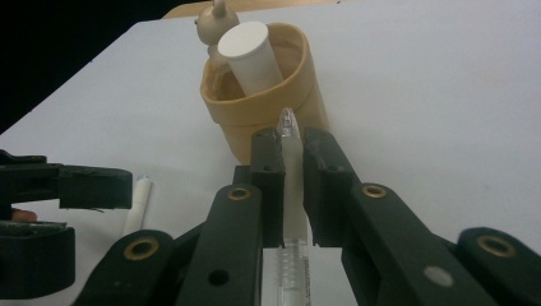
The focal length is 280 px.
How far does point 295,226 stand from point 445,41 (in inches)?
9.53

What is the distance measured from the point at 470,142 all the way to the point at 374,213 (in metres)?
0.150

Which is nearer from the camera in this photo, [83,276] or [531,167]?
[531,167]

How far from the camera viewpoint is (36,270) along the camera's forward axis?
3.61 inches

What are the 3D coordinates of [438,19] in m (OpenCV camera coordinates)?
(0.159, -0.126, 0.260)

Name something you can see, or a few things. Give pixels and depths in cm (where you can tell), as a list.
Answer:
- tan holder (246, 114): 14.7 cm
- clear pen (290, 135)

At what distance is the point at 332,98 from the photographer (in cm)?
23.5

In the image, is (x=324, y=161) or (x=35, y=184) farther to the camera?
(x=35, y=184)

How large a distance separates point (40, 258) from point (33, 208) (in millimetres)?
228

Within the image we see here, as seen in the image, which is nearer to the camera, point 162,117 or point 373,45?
point 373,45

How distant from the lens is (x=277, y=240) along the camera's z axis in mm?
78

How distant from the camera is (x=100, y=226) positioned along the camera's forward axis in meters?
0.222

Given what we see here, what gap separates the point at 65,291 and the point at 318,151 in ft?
0.700

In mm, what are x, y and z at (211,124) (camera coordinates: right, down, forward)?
(-56, -27, 264)

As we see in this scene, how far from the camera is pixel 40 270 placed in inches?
3.64

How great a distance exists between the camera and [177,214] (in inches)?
8.09

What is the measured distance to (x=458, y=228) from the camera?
144 millimetres

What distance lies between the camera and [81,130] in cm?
33.1
